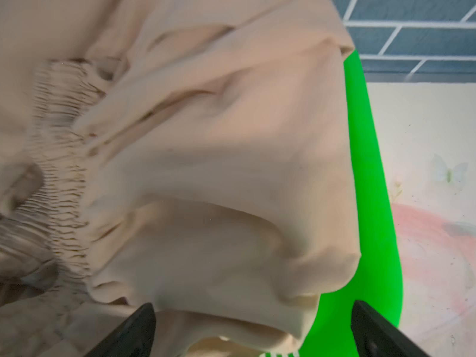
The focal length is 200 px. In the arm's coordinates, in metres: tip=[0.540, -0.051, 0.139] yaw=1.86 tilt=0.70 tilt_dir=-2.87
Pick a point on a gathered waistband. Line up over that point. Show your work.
Gathered waistband: pixel (61, 139)
Spot straight below the gripper: (249, 272)
Error right in the image ≈ -0.114 m
Error up in the image ≈ 0.086 m
Image right, in the arm's axes = (cos(yaw), sin(yaw)) = (cos(1.86), sin(1.86)) = (-0.285, 0.958)
Image up, in the arm's axes = (-sin(yaw), cos(yaw)) = (-0.958, -0.285)
Move = error right × image right + error up × image up = -0.114 × (-0.285, 0.958) + 0.086 × (-0.958, -0.285) = (-0.050, -0.134) m
New position = tip + move = (0.540, -0.051) + (-0.050, -0.134) = (0.490, -0.185) m
Length of the move = √((-0.050)² + (-0.134)²) = 0.143 m
Lined up before the move (within 0.02 m)? 0.143 ≥ 0.02, so no
